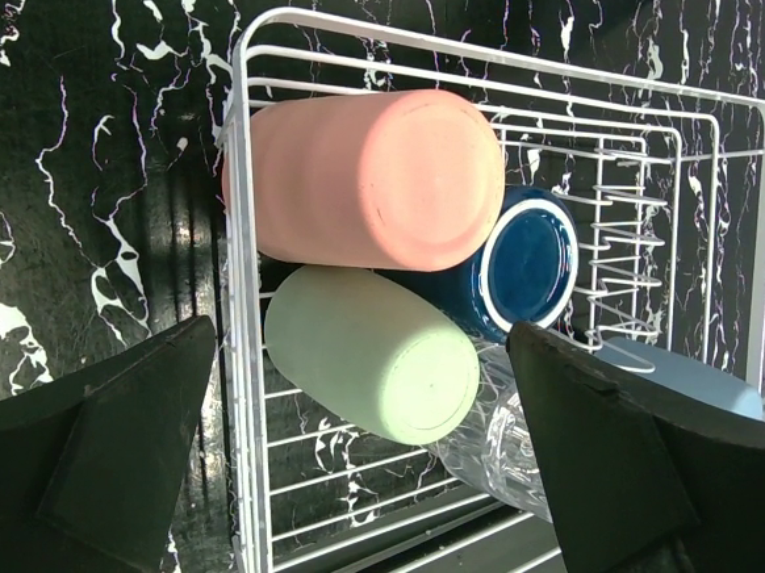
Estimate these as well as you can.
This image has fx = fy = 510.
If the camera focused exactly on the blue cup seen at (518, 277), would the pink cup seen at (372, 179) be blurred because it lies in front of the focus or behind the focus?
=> In front of the focus
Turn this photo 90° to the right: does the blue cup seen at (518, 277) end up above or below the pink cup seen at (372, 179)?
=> Below
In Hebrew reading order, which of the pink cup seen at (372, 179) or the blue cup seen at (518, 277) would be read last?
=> The pink cup
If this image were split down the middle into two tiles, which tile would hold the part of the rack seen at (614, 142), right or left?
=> Right
